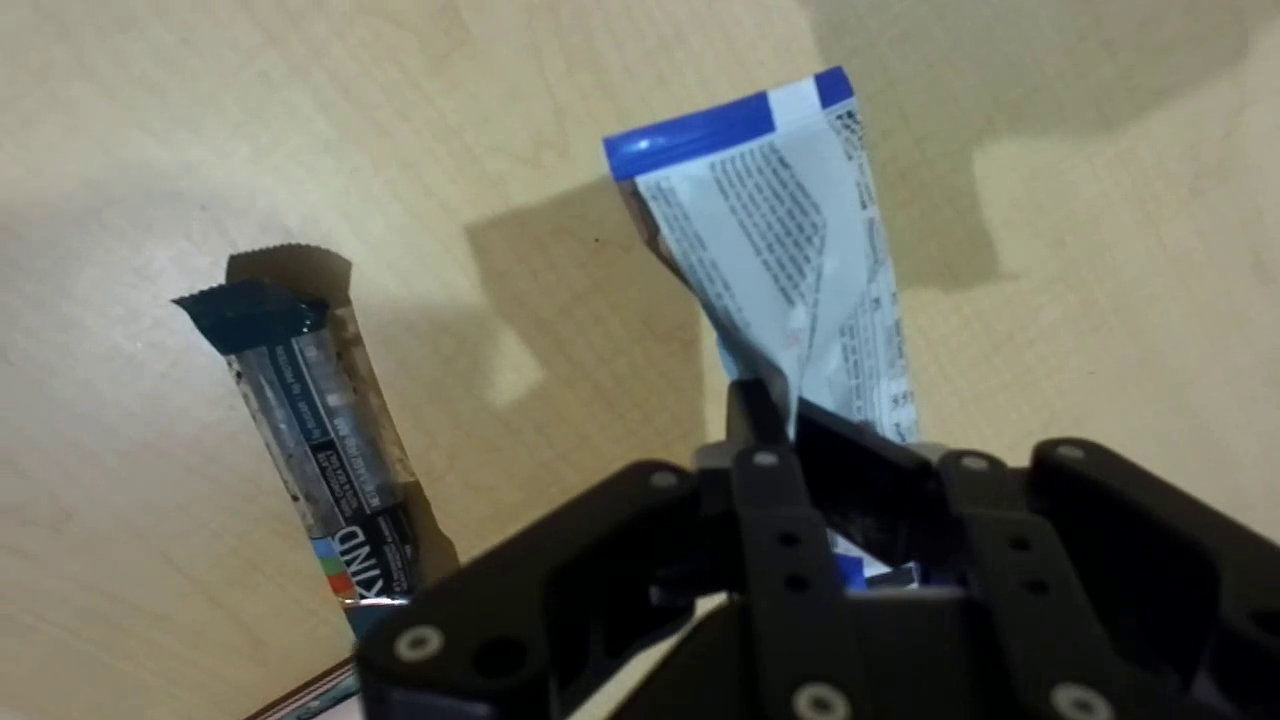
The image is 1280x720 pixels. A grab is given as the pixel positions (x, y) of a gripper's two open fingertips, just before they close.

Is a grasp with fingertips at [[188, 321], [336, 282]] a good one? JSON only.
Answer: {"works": false, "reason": "off_balance"}

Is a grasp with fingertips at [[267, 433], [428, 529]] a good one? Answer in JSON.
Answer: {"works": false, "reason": "finger_hits_object"}

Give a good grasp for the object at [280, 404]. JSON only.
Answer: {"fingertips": [[263, 460], [404, 425]]}

